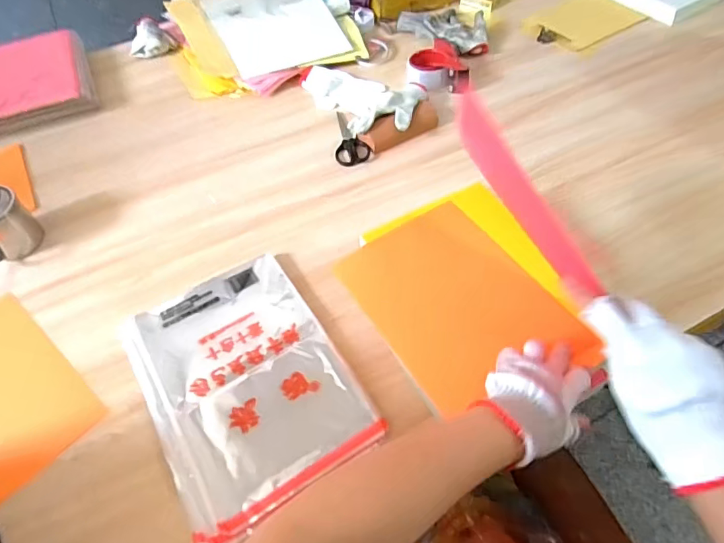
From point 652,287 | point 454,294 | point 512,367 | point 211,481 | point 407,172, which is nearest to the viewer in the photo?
point 512,367

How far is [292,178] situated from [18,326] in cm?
50.1

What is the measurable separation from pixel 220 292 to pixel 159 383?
0.515ft

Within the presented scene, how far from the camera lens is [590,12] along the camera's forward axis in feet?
3.94

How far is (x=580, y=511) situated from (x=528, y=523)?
225 mm

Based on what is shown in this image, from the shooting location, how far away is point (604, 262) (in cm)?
77.1

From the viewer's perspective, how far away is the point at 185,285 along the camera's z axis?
2.409 feet

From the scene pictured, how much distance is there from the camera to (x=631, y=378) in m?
0.37

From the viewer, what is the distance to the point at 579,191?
859mm

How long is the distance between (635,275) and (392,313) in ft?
1.33

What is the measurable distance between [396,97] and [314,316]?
513 mm

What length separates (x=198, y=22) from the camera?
1139mm

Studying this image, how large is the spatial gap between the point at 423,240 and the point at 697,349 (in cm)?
35.9

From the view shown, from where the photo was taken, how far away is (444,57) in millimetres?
1000

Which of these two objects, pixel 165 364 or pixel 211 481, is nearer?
pixel 211 481

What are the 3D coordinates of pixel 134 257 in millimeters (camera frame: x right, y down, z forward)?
(-375, -22, 785)

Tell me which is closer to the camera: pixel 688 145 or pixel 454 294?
pixel 454 294

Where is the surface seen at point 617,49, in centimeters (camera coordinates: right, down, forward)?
(59.0, -51.4, 111.0)

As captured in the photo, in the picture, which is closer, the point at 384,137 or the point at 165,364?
the point at 165,364

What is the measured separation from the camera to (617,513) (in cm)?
127.6

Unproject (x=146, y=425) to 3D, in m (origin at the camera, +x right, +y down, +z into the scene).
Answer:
(-0.281, 0.201, 0.620)

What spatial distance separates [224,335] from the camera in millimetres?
681

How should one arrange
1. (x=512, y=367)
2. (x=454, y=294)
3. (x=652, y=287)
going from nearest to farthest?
(x=512, y=367)
(x=454, y=294)
(x=652, y=287)
